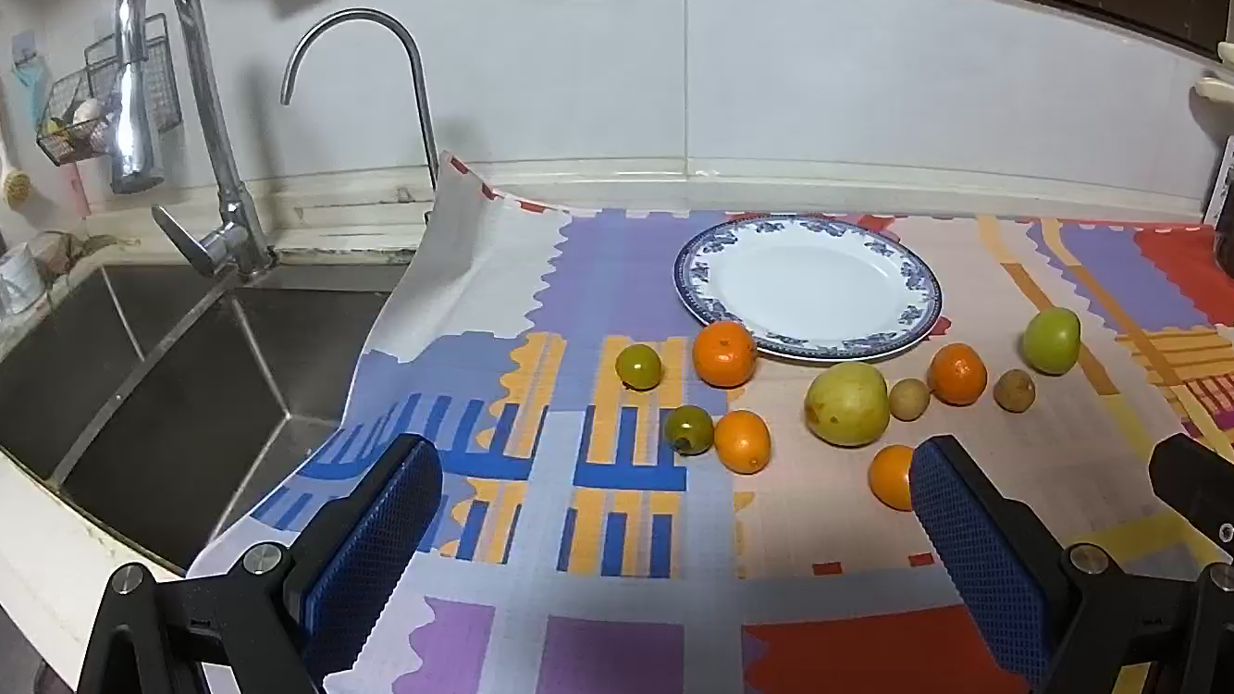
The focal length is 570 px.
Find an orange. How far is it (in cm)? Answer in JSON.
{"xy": [725, 356], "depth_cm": 34.6}
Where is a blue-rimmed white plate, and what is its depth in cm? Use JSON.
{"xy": [818, 289], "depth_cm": 45.5}
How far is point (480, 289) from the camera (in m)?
0.466
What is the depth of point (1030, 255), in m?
0.511
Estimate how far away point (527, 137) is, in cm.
54.7
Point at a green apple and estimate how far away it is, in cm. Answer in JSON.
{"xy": [1054, 335], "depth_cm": 34.1}
